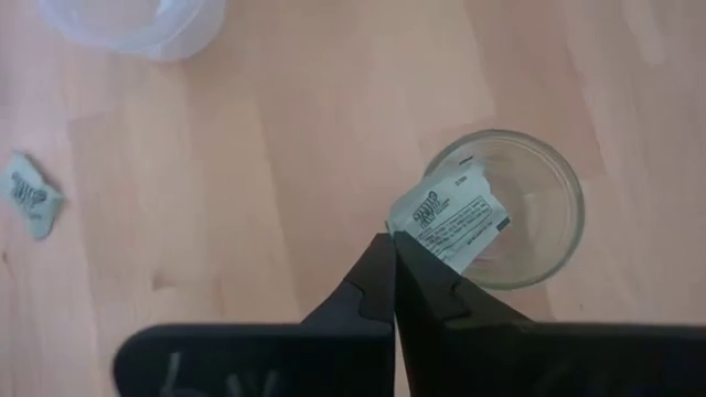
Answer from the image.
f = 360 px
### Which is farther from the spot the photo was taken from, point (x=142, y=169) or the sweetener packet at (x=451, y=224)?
Point (x=142, y=169).

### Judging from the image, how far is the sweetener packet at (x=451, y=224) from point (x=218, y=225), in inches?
Roughly 6.4 inches.

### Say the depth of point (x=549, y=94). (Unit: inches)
Roughly 8.0 inches.

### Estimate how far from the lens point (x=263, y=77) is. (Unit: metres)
Roughly 0.232 metres.

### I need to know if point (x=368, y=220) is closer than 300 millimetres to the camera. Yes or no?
Yes.

